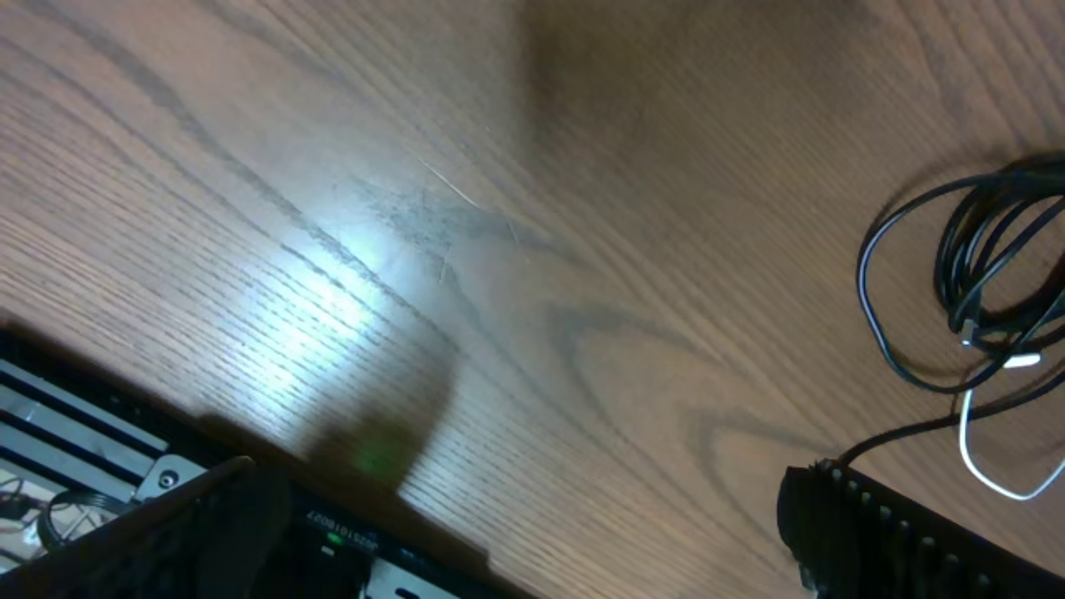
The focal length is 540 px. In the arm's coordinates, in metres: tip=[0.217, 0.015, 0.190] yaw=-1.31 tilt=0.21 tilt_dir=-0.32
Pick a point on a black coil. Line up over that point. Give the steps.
Black coil: at (982, 275)
Going straight down, the gripper lands at: (491, 258)
Error right in the image: about 0.278 m
Error up in the image: about -0.008 m
Image right, in the arm's axes = (cos(yaw), sin(yaw)) = (cos(-1.31), sin(-1.31)) = (0.258, -0.966)
Image up, in the arm's axes = (-sin(yaw), cos(yaw)) = (0.966, 0.258)
Move = error right * image right + error up * image up = 0.278 * (0.258, -0.966) + (-0.008) * (0.966, 0.258) = (0.064, -0.271) m
Target = tip + move = (0.217, 0.015) + (0.064, -0.271) = (0.281, -0.256) m
Length of the move = sqrt(0.064^2 + (-0.271)^2) = 0.278 m
Lined up to begin with (within 0.02 m)? 0.278 >= 0.02, so no
